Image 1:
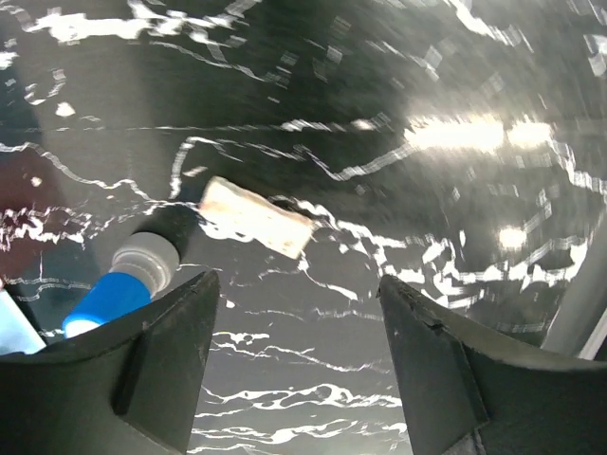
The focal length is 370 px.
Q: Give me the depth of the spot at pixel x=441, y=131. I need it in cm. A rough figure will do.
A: 16
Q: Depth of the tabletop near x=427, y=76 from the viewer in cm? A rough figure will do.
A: 15
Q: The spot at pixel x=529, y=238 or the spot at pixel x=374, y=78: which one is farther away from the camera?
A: spot at pixel x=529, y=238
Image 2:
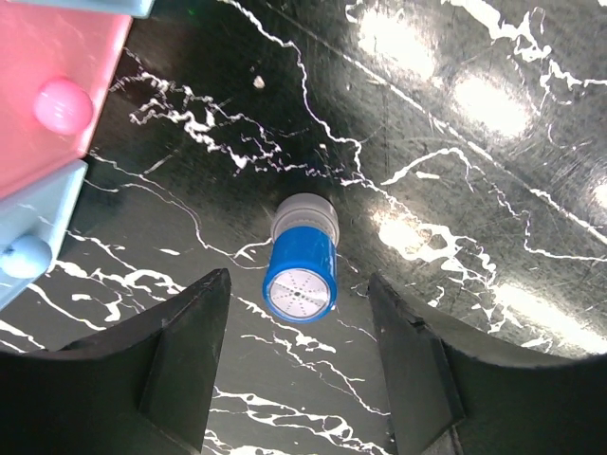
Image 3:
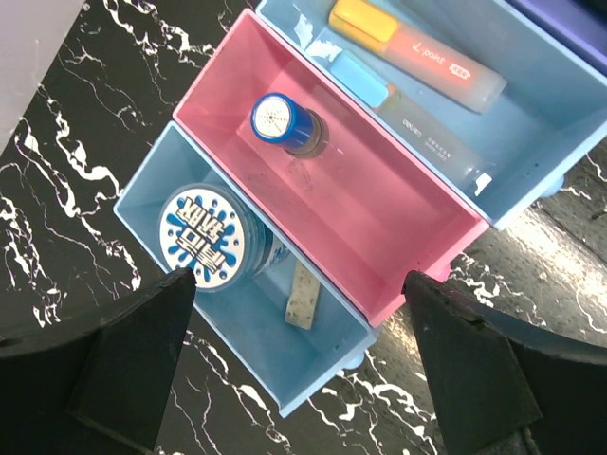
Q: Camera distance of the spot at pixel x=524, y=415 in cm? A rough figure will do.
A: 7
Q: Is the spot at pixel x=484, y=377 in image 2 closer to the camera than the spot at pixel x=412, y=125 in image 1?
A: Yes
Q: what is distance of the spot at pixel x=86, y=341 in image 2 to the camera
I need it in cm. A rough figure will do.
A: 8
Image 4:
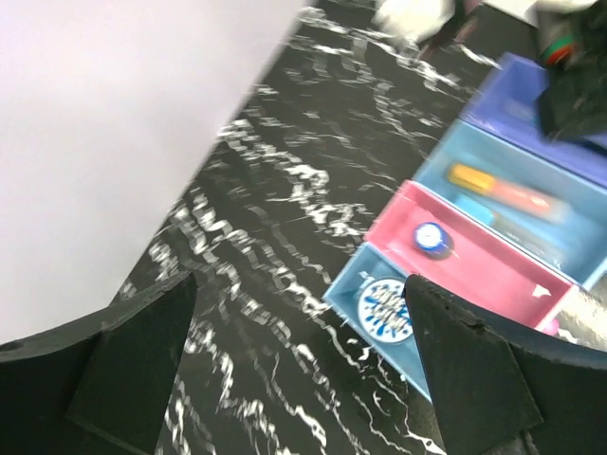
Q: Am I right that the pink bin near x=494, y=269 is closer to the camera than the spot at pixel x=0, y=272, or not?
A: Yes
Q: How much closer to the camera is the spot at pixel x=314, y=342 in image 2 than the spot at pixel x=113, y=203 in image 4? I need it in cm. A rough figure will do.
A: 32
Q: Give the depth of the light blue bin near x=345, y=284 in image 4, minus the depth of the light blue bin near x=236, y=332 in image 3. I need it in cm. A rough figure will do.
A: 16
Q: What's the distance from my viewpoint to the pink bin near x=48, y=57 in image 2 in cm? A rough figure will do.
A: 12
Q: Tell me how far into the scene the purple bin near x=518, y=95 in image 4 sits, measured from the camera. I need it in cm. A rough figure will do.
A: 38
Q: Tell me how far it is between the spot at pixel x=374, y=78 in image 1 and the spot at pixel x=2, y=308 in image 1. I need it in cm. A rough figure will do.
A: 27
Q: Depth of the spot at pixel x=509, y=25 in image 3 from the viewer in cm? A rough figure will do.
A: 17
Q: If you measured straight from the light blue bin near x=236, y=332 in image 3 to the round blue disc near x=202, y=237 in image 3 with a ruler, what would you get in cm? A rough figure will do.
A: 6
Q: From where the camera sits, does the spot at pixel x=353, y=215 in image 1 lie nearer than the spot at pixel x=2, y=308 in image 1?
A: Yes
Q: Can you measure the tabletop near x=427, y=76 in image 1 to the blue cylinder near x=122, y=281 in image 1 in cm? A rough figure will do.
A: 17
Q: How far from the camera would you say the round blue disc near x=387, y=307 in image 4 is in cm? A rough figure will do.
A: 35
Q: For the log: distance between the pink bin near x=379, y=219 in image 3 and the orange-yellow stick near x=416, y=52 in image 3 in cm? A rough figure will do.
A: 11
